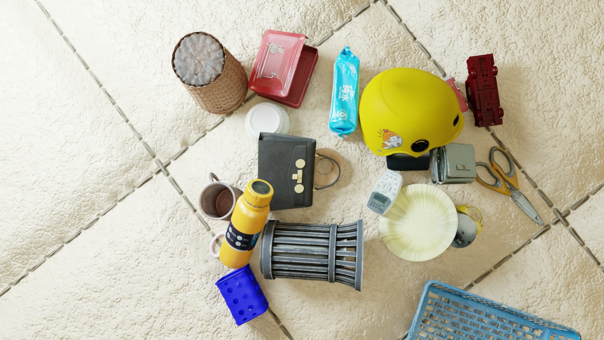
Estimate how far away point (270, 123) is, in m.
1.04
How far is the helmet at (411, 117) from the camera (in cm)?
96.8
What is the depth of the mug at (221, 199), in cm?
104.7
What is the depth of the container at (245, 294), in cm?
105.0
